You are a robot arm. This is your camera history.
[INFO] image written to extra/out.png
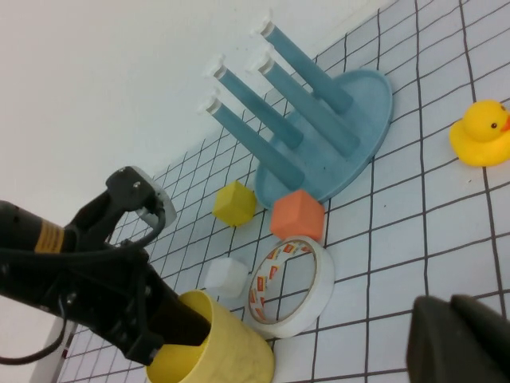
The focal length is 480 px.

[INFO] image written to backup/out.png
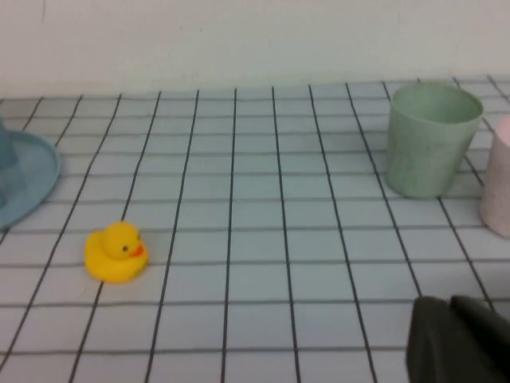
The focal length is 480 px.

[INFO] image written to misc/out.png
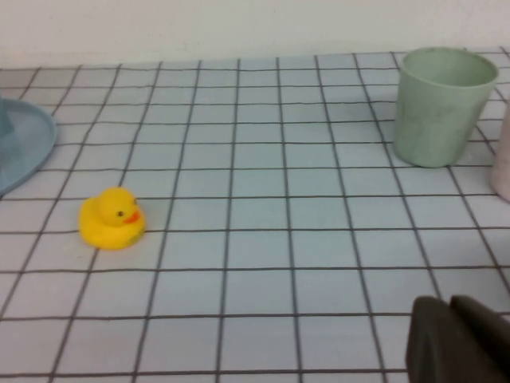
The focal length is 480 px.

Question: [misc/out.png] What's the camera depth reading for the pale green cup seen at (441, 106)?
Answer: 35.7 cm

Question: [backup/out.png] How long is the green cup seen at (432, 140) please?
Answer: 10.2 cm

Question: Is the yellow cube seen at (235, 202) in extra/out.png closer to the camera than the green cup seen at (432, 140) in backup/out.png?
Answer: No

